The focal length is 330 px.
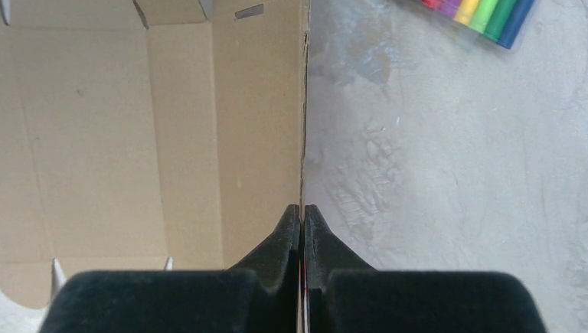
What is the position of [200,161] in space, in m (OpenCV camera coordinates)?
(-0.069, -0.003, 0.247)

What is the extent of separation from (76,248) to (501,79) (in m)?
0.357

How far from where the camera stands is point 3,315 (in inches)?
10.93

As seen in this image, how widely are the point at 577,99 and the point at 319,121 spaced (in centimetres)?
21.1

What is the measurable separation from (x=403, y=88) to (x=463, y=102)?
5.0 centimetres

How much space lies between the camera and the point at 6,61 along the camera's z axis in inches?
9.10

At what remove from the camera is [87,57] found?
9.16 inches

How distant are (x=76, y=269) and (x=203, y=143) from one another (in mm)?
147

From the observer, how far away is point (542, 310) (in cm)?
30.5

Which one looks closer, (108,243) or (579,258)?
(108,243)

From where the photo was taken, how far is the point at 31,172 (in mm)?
246

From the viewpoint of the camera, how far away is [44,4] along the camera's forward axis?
0.739 feet

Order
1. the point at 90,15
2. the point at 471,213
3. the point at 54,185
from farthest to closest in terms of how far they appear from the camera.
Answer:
the point at 471,213
the point at 54,185
the point at 90,15

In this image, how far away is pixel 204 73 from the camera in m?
0.235

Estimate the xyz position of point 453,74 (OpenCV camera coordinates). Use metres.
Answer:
(0.122, -0.070, 0.250)

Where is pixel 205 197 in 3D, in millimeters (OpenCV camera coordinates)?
(-66, 23, 252)

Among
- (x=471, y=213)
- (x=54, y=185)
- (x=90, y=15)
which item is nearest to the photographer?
(x=90, y=15)

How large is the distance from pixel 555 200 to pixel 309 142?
0.222 metres

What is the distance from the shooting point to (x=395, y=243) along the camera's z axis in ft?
0.920

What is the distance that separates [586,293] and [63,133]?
0.472m

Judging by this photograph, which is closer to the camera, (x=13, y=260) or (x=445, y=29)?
(x=445, y=29)

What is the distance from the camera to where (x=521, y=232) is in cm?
28.4

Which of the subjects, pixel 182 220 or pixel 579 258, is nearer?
pixel 182 220
